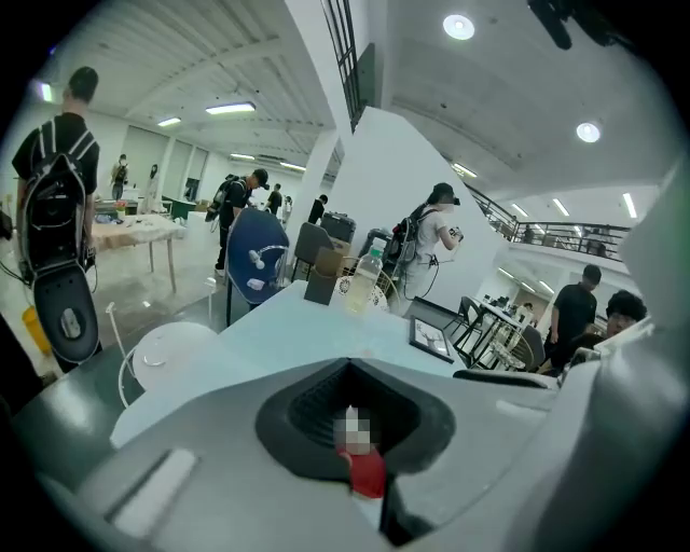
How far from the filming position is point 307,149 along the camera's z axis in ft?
10.70

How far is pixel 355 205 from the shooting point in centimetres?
287.1

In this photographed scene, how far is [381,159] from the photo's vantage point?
2625mm

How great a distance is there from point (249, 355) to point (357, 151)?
11.531ft

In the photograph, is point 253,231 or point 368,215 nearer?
point 253,231

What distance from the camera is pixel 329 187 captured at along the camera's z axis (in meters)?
4.49

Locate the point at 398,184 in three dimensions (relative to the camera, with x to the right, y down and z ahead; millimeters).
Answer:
(957, -1713, 2701)

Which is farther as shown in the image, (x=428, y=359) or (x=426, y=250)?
(x=426, y=250)

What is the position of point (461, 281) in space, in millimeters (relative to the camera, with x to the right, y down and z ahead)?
(2438, 100, 3024)

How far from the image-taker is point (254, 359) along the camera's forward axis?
23.1cm

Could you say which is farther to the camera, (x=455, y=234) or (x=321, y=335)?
(x=455, y=234)

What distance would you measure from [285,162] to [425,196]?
383.6cm

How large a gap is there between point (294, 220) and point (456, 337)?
309.4cm

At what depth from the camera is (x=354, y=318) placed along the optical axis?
47.6cm

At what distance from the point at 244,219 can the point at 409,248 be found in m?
1.24

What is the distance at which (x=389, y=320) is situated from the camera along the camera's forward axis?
1.766ft

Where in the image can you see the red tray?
[367, 475]

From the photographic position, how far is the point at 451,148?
389.8 cm
